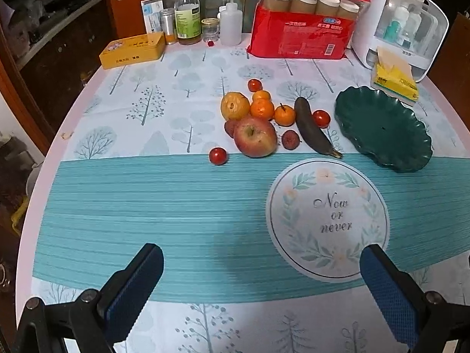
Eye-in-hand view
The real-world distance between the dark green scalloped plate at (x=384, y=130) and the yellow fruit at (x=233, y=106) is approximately 32.0 cm.
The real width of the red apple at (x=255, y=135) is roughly 6.7 cm.
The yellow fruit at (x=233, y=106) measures 5.0 cm across.
